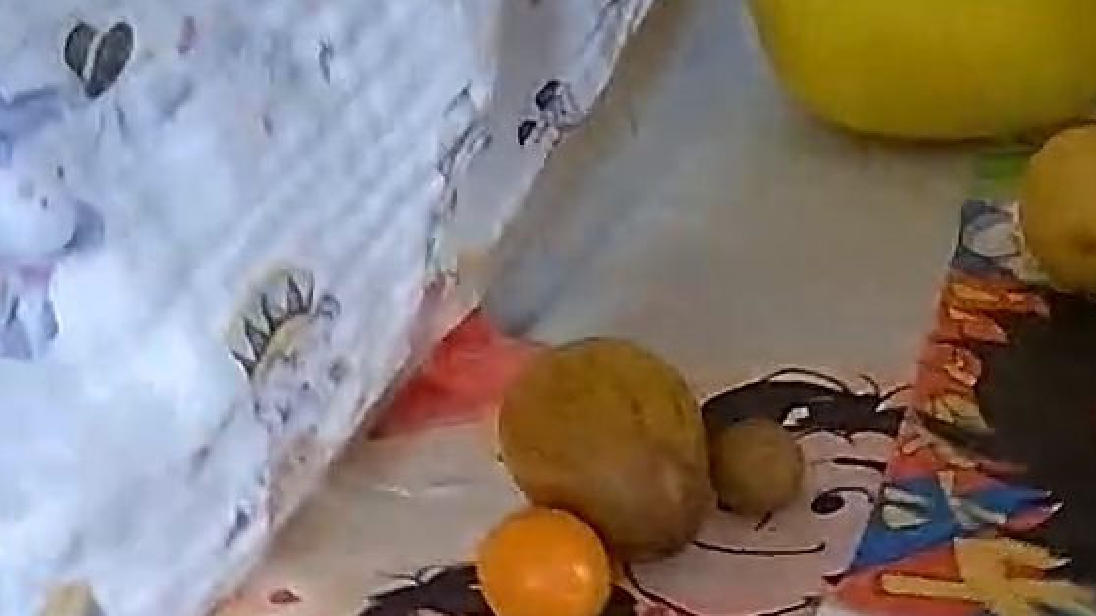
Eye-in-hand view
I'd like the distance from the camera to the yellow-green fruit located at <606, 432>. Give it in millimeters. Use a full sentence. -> From where the picture was taken, the yellow-green fruit located at <606, 432> is about 376 mm away.
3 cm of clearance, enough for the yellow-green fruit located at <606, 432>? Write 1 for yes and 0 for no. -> 0
